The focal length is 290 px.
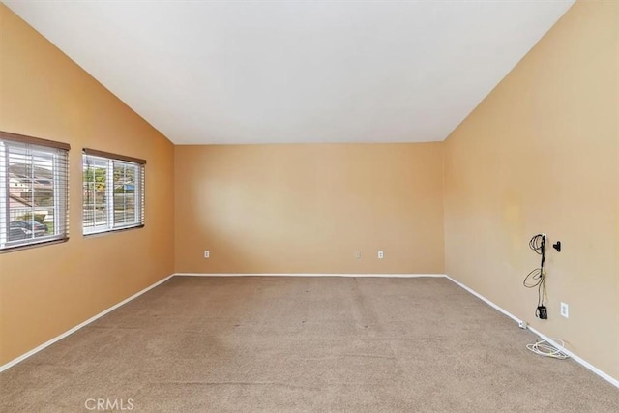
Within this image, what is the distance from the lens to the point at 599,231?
6.96 ft

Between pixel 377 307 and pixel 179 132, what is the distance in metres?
3.77

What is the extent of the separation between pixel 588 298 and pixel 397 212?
2.75 meters

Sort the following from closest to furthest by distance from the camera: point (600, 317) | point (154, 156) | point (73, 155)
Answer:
point (600, 317) → point (73, 155) → point (154, 156)

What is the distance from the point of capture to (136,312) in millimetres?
3311

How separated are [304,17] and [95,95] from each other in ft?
7.98

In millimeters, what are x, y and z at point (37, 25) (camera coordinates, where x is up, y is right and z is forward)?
(1501, -2259, 2406)

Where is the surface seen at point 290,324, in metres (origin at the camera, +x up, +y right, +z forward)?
(-1.22, -0.20, 3.00)

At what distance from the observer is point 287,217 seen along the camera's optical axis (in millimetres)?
4871

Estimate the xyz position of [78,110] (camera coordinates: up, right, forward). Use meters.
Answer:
(0.97, -2.33, 2.93)

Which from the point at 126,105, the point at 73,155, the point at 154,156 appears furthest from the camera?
the point at 154,156

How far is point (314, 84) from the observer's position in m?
3.18

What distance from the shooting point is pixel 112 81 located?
3139 mm

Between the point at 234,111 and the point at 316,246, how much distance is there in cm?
245

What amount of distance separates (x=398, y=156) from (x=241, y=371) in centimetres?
390

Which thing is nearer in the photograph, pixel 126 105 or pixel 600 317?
pixel 600 317

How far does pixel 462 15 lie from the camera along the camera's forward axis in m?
2.31

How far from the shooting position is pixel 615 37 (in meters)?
1.97

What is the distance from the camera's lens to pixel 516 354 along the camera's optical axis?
94.2 inches

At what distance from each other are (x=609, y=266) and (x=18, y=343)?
451 cm

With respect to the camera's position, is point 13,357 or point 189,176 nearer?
point 13,357

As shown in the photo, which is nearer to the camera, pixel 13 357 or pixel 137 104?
pixel 13 357

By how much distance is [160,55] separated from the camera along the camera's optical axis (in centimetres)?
270
